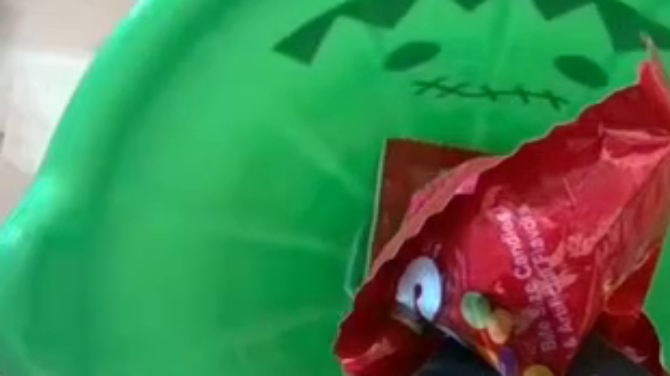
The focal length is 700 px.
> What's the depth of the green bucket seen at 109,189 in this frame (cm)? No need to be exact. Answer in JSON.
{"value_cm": 14}
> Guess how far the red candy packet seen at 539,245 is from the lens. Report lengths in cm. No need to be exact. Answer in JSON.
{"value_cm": 9}
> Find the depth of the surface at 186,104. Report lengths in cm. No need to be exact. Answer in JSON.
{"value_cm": 15}
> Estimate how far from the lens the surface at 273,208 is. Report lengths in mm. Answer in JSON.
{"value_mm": 200}
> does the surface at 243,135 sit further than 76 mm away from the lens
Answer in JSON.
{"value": true}
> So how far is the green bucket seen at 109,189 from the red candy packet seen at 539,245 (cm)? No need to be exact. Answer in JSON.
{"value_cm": 8}
